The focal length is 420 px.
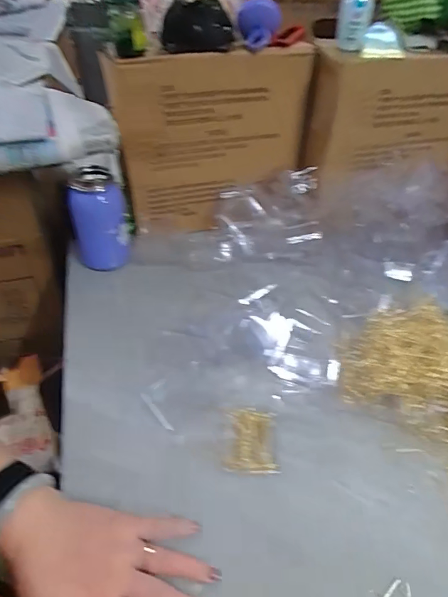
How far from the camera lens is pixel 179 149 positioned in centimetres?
63.8

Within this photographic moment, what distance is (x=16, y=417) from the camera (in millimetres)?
767

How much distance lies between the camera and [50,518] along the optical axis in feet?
1.170

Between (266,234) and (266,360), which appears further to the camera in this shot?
(266,234)

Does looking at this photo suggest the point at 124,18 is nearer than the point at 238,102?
Yes

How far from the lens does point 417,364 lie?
1.494ft

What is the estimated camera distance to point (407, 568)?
14.34 inches

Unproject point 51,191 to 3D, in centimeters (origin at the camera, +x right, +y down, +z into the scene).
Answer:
(-28.9, -18.0, 71.1)

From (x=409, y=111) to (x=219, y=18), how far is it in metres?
0.309

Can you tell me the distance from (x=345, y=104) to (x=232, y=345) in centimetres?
39.4

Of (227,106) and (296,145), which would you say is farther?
(296,145)

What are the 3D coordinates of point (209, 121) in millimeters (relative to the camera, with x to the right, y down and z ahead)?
(-21, -260, 624)

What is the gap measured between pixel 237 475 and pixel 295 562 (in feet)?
0.296

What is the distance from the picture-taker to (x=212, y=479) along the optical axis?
42.1 centimetres

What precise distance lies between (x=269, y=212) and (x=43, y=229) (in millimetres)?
390

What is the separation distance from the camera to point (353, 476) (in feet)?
1.387

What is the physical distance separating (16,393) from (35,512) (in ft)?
1.640

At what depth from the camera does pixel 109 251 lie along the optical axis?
63.4 cm

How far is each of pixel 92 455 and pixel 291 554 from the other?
0.706 feet

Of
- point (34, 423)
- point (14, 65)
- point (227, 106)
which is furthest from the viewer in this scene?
point (14, 65)

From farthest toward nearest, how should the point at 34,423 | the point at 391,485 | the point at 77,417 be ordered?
the point at 34,423 → the point at 77,417 → the point at 391,485

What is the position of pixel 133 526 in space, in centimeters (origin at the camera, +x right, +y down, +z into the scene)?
(-7.9, 19.9, 37.1)

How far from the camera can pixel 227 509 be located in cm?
40.2
